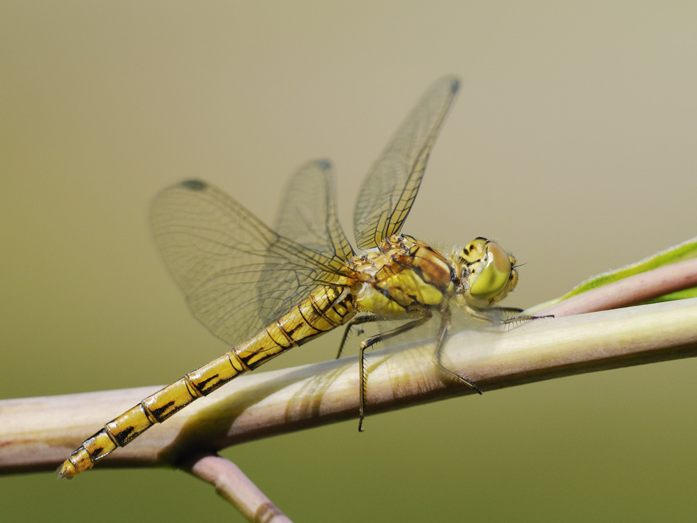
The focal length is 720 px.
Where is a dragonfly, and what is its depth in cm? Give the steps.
Position in the image: (313, 272)
Opposite edges: (58, 471), (480, 237)
Span in pixels = sqrt((480 - 58)^2 + (471 - 237)^2) = 483 px
Real span: about 3.8 cm
Depth = focal length * real span / span in pixels = 720 * 3.8 / 483 = 5.7 cm
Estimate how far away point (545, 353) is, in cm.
3.9
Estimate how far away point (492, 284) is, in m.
0.054
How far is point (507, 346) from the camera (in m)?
0.040
